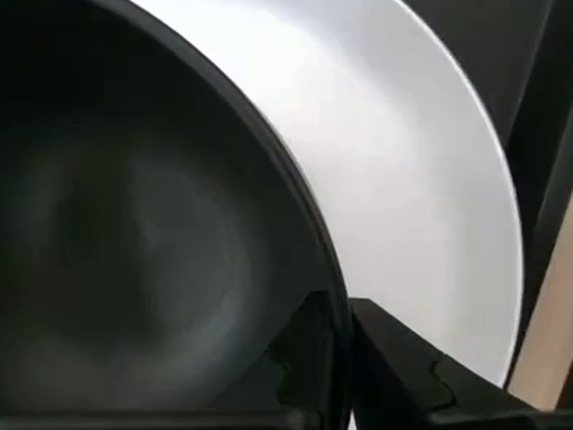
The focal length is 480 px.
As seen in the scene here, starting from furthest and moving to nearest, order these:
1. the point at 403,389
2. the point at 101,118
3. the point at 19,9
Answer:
the point at 101,118
the point at 19,9
the point at 403,389

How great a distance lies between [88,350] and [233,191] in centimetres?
6.9

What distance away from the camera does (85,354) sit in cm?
14.7

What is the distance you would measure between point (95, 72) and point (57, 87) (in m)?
0.01

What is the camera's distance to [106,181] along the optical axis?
5.53 inches

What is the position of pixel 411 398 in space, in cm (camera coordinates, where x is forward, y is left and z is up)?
(6.0, -1.6, -2.4)

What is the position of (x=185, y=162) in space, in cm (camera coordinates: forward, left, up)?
(13.3, 2.8, 1.5)

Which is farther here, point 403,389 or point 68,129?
point 68,129

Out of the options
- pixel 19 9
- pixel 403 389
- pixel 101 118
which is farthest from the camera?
pixel 101 118

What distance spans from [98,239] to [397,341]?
0.333 ft

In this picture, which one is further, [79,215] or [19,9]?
[79,215]

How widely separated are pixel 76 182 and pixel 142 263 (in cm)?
3.0

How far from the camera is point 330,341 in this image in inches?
3.14

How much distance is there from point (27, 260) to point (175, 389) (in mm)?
60

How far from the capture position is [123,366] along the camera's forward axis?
146 mm

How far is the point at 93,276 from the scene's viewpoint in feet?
0.48

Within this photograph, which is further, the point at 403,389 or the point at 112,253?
the point at 112,253

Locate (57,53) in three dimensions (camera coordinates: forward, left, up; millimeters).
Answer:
(114, 54, 38)

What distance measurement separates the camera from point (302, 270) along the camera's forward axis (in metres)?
0.12

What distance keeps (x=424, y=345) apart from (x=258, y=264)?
0.212ft

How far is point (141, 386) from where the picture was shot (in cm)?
14.5

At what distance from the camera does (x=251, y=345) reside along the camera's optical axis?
13.7 centimetres

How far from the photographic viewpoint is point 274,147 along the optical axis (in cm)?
8.4
